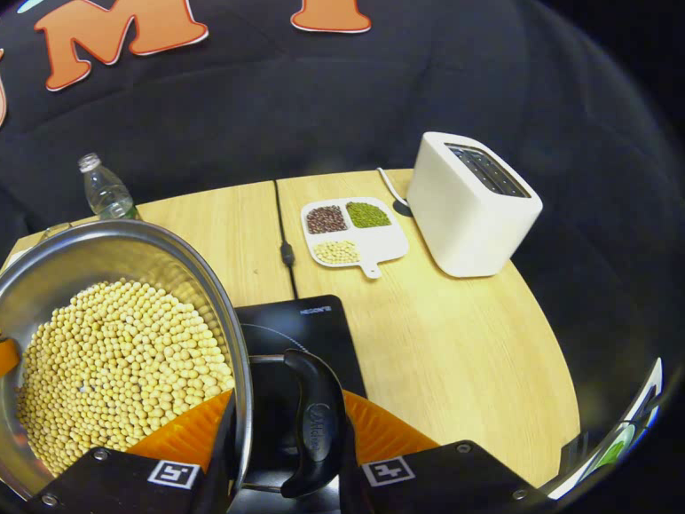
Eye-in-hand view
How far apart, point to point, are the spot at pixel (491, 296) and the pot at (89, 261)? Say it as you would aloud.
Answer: Five hundred fifteen millimetres.
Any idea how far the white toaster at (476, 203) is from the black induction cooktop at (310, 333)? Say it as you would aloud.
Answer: Two hundred sixty-nine millimetres.
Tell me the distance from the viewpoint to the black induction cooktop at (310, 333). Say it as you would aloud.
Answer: Three hundred two millimetres.
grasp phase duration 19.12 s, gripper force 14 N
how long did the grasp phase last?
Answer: 19.12 s
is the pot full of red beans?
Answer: No, they're pale yellow beans.
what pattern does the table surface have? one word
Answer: Woodgrain
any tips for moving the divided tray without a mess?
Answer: Keep it level so nothing spills.
